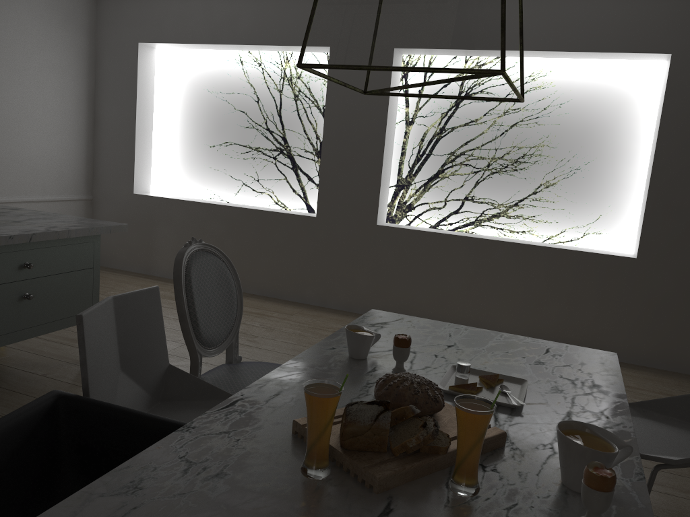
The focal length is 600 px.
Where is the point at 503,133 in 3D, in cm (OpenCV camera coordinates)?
(117, -92, 441)

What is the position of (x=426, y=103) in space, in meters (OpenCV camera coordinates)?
(0.63, -1.19, 4.59)

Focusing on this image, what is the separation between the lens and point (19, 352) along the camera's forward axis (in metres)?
3.11

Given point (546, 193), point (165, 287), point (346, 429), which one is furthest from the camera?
point (165, 287)

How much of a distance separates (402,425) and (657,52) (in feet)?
11.3

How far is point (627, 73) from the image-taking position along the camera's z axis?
407 cm

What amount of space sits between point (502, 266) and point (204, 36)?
293 cm

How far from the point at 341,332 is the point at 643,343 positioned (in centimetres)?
274

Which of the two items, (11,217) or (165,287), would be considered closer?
(11,217)

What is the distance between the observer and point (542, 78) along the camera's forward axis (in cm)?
427

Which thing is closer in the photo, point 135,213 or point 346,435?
point 346,435

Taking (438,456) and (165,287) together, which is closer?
(438,456)

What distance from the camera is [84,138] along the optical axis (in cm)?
518

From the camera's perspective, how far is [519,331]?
4137mm

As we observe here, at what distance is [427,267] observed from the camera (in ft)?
14.2

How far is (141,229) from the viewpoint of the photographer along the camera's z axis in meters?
5.20

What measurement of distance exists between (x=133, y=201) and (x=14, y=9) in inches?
65.7

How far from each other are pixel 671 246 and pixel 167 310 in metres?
3.33

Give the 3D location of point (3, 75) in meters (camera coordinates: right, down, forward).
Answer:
(-2.50, -1.34, 4.38)

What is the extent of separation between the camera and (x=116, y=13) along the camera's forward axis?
16.5 feet

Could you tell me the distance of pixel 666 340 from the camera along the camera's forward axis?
12.5ft

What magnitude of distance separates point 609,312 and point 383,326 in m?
2.44

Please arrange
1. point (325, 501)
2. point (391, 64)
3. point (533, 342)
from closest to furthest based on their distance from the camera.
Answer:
point (391, 64) → point (325, 501) → point (533, 342)
